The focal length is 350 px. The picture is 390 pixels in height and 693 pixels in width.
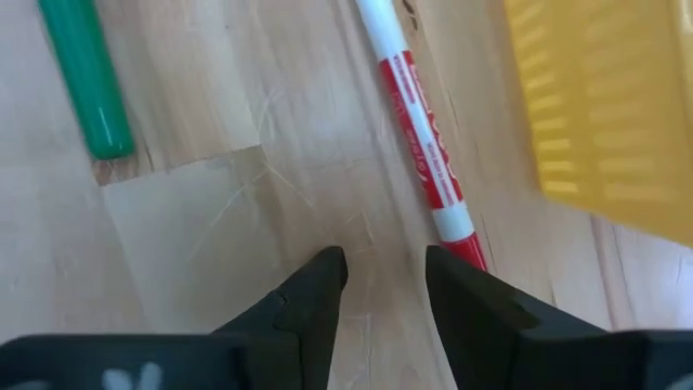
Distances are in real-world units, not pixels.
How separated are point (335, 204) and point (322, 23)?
52 mm

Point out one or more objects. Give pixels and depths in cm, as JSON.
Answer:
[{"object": "red marker", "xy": [417, 120], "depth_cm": 10.6}]

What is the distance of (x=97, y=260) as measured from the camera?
88mm

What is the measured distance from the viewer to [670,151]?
0.079 metres

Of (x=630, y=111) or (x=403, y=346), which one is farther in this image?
(x=403, y=346)

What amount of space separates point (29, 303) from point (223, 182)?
0.176 ft

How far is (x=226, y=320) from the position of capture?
0.318 ft

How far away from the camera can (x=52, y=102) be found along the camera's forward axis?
8.3cm

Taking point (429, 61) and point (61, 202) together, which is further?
point (429, 61)

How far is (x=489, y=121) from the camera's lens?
0.383 ft

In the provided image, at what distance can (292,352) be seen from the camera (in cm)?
5.5

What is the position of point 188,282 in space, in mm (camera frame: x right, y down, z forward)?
(-42, 23, 94)

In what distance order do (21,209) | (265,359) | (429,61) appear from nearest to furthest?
(265,359)
(21,209)
(429,61)

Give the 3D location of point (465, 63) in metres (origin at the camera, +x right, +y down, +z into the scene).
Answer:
(0.038, -0.043, 0.113)

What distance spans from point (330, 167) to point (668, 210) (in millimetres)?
85

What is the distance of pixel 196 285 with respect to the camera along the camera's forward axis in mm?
94

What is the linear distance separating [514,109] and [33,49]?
0.447ft

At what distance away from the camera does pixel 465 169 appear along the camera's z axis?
0.378 ft
